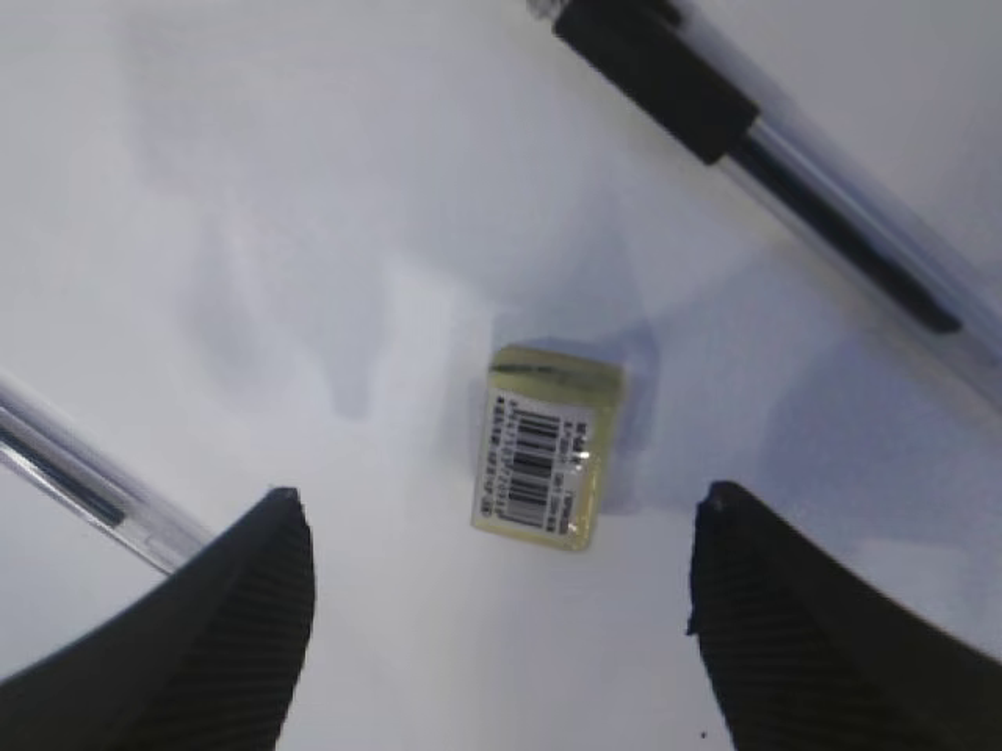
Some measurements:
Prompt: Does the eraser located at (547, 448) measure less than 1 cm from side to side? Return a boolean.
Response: false

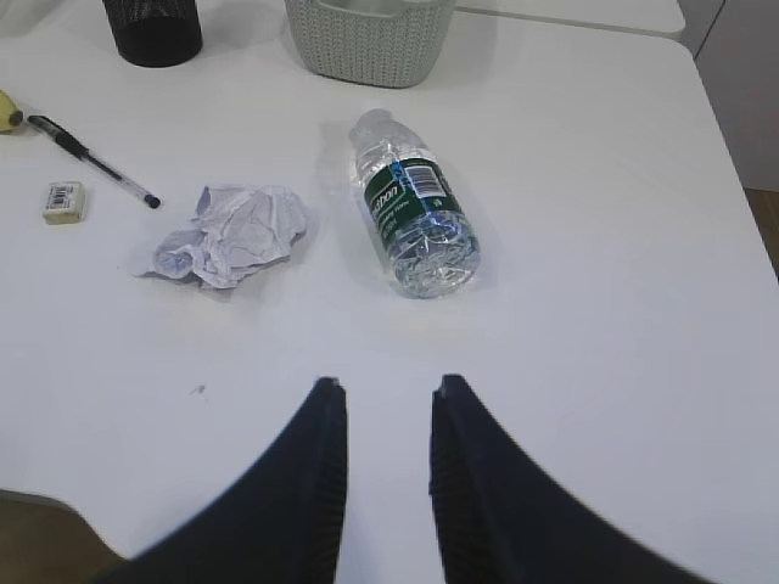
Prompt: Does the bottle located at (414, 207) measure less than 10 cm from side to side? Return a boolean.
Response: true

